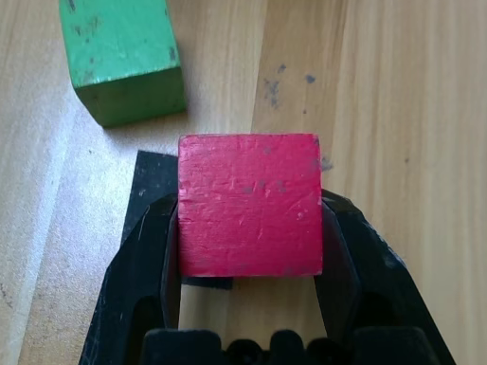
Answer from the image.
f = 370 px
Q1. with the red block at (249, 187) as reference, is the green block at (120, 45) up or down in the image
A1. up

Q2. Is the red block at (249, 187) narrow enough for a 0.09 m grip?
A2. yes

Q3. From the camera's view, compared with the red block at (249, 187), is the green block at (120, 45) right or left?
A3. left

